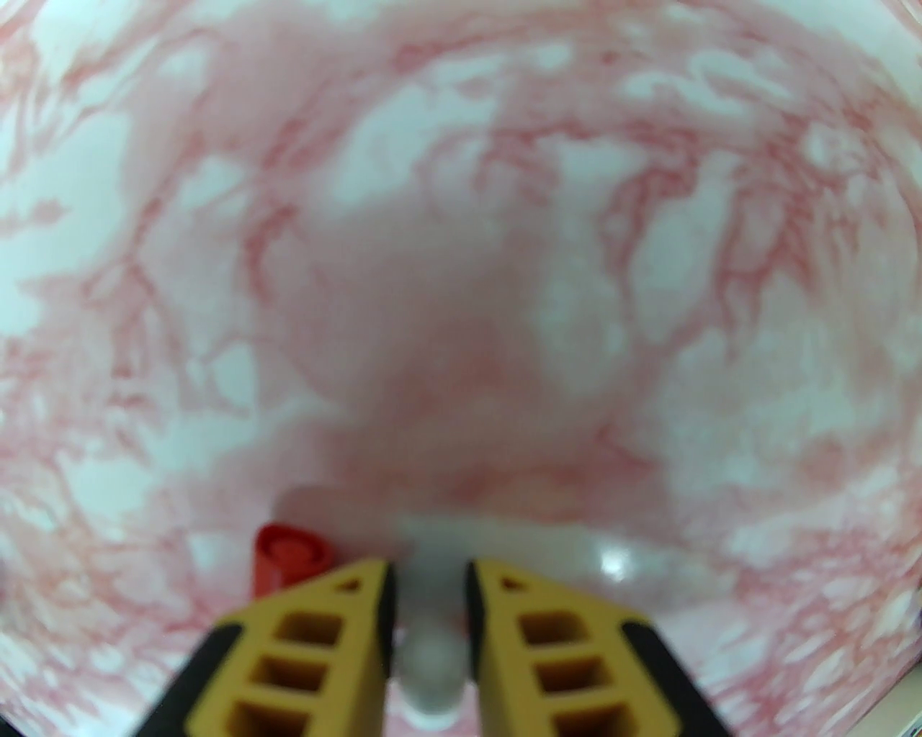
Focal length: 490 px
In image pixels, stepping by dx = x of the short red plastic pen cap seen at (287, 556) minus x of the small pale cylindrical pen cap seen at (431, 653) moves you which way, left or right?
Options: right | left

left

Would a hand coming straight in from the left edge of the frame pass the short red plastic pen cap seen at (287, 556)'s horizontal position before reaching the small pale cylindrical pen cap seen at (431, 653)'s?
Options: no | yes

yes

